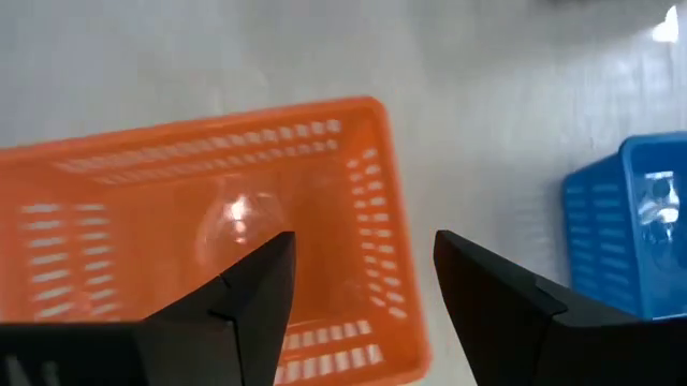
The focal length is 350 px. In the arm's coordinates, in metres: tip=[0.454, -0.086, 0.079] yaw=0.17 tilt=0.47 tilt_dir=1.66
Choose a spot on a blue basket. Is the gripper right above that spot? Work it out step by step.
Blue basket: at (626, 193)
Spot straight below the gripper: (357, 246)
Error right in the picture ~ 0.112 m
Error up in the picture ~ 0.023 m
Picture right, in the arm's axes = (cos(yaw), sin(yaw)) = (cos(0.17), sin(0.17)) = (0.986, 0.169)
Picture up, in the arm's axes = (-sin(yaw), cos(yaw)) = (-0.169, 0.986)
Move = error right * picture right + error up * picture up = 0.112 * (0.986, 0.169) + 0.023 * (-0.169, 0.986) = (0.107, 0.042) m
Target = tip + move = (0.454, -0.086) + (0.107, 0.042) = (0.561, -0.044) m
Distance to move = sqrt(0.107**2 + 0.042**2) = 0.115 m
Lined up (within 0.02 m)? 0.115 >= 0.02, so no
